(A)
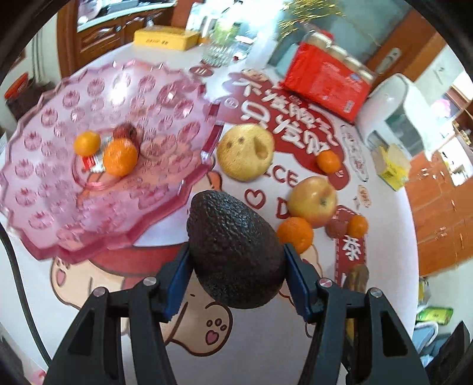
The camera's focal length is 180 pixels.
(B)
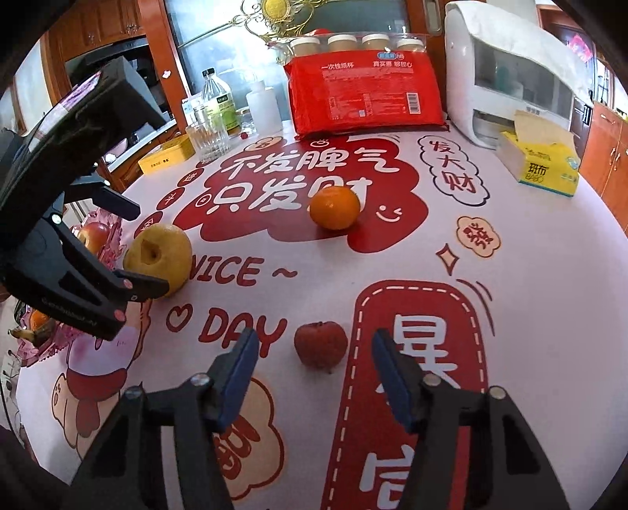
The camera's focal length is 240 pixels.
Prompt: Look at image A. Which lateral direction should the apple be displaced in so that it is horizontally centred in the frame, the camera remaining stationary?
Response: Left

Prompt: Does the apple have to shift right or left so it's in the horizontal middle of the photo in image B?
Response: Right

